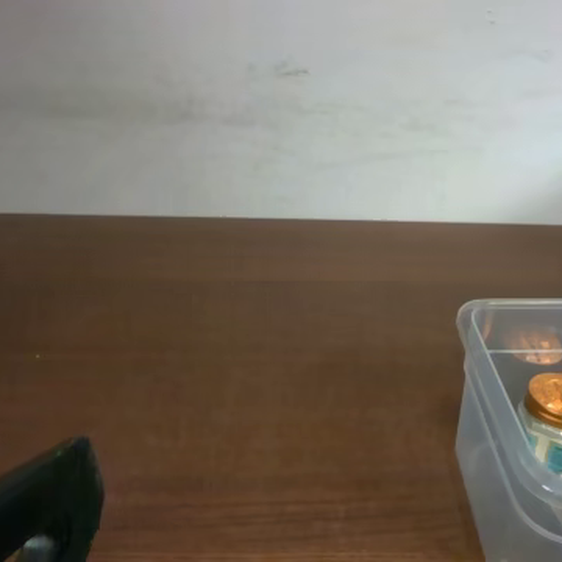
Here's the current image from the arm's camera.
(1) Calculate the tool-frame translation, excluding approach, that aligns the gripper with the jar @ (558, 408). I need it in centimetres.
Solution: To center the jar @ (558, 408) on the tool axis, the gripper moves 11.1 centimetres to the right and 10.6 centimetres down.
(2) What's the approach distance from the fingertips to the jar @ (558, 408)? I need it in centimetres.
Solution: Something like 14.1 centimetres.
